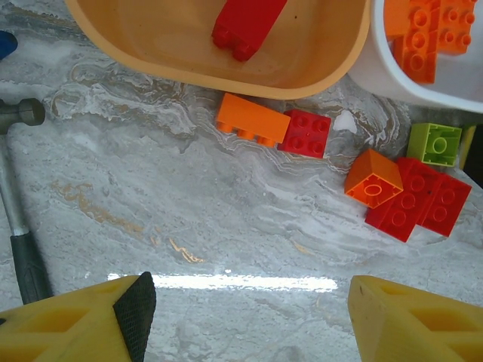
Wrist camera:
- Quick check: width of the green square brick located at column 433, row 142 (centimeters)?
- About 3.7 cm across.
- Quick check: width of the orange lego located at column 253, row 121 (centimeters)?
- About 2.4 cm across.
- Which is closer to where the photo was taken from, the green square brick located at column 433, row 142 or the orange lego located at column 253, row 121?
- The orange lego is in front.
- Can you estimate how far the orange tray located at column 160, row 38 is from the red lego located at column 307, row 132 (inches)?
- It's about 4.9 in.
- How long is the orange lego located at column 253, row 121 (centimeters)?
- Roughly 4.7 cm at its longest.
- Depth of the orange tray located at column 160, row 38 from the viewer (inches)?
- 8.1 in or so.
